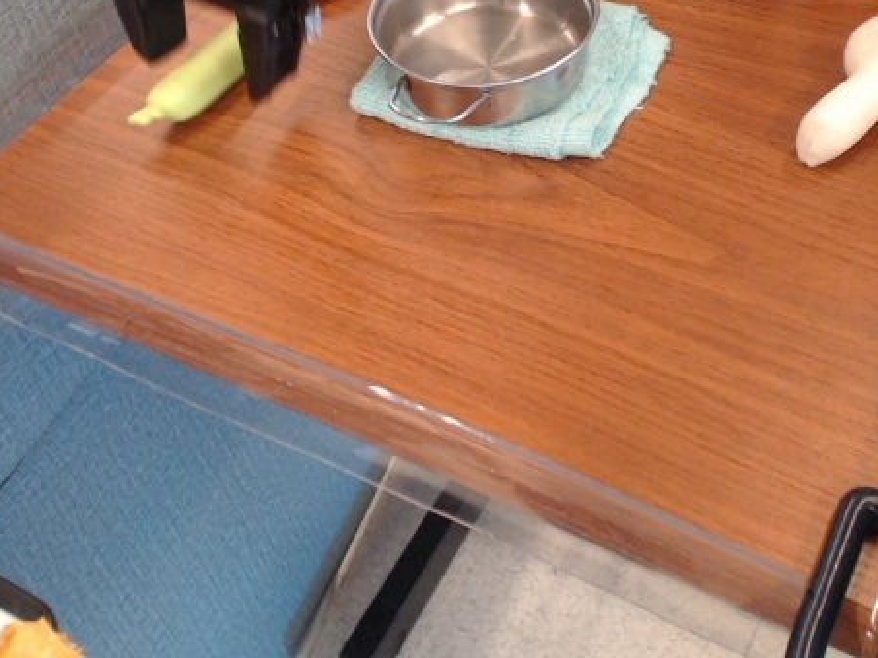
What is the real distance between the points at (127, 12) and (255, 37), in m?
0.07
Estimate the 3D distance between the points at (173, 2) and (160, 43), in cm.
1.9
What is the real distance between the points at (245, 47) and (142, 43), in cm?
5.9
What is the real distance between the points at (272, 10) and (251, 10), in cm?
0.8
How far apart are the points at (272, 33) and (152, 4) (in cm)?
6.8
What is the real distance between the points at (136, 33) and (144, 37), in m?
0.004
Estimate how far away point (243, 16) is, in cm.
46.8
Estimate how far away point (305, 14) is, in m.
0.47
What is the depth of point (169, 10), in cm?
51.5
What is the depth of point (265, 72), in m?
0.49
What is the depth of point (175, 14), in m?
0.52
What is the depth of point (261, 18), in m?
0.47
